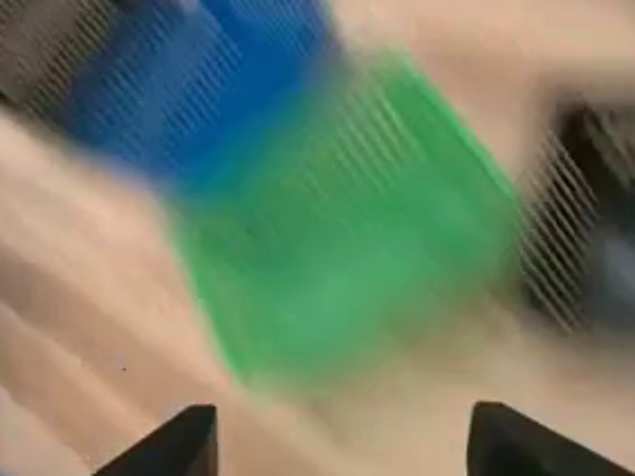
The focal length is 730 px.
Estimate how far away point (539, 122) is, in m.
0.367
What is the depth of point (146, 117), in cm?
45.8
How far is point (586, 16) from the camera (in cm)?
37.4
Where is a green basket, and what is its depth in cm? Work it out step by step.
Pixel: (362, 230)
Edge pixels: (205, 304), (472, 140)
Size in the image = √((472 - 205)² + (304 - 140)²) = 313 px
True size ≈ 15.6 cm
Depth = focal length · true size / size in the image = 730 · 15.6 / 313 = 36.4 cm
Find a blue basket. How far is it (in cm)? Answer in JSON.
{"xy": [207, 61], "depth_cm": 44.8}
